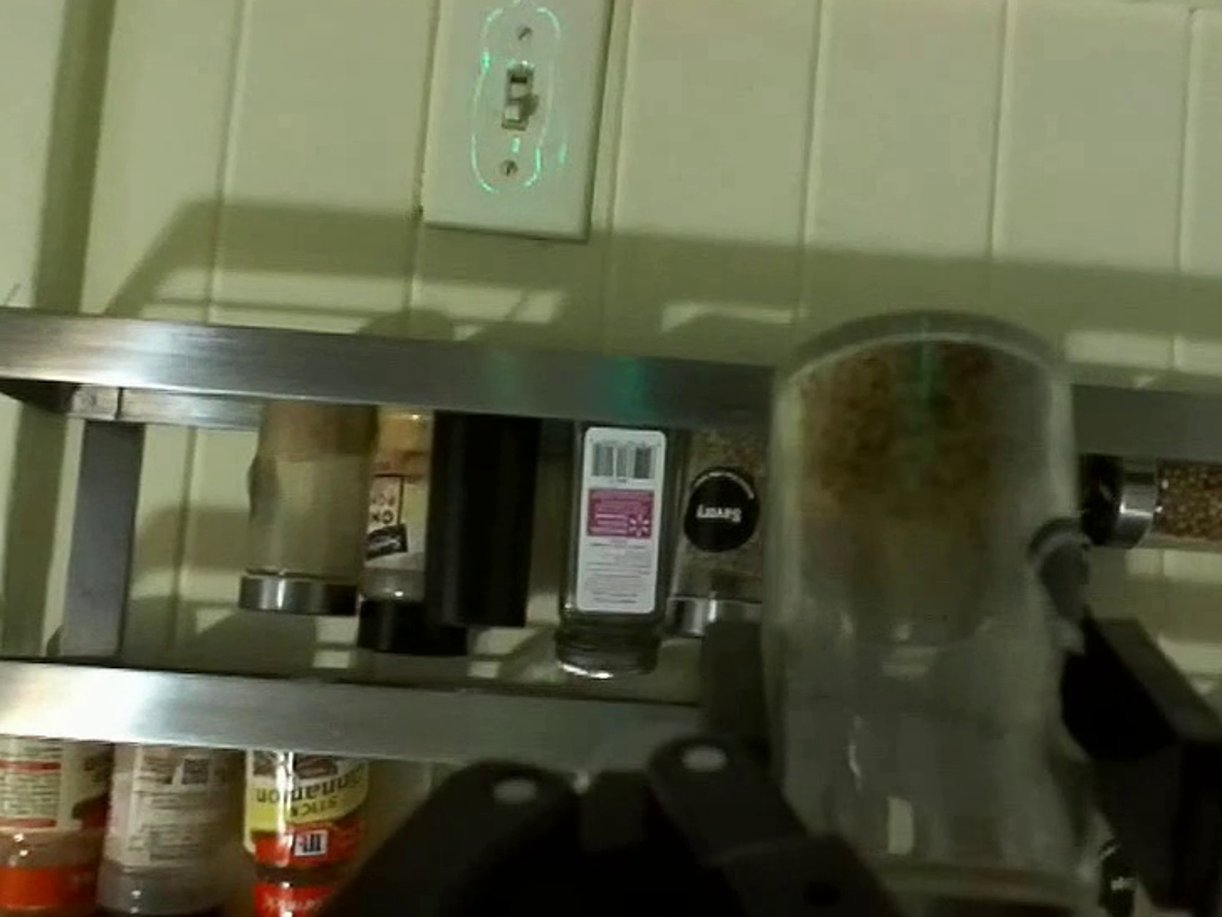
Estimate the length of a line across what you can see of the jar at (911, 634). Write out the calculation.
True span: about 3.8 cm
Opposite edges: (768, 639), (1077, 630)
Apparent span = sqrt((1077 - 768)^2 + (639 - 630)^2) = 309 px
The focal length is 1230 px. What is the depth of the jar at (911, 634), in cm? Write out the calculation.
Depth = focal length * true span / apparent span = 1230 * 3.8 / 309 = 15.1 cm
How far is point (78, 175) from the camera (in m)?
0.516
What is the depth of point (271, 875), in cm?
45.4
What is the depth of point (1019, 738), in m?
0.144
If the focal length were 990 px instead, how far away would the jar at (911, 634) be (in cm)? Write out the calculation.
Depth = focal length * true span / apparent span = 990 * 3.8 / 309 = 12.2 cm
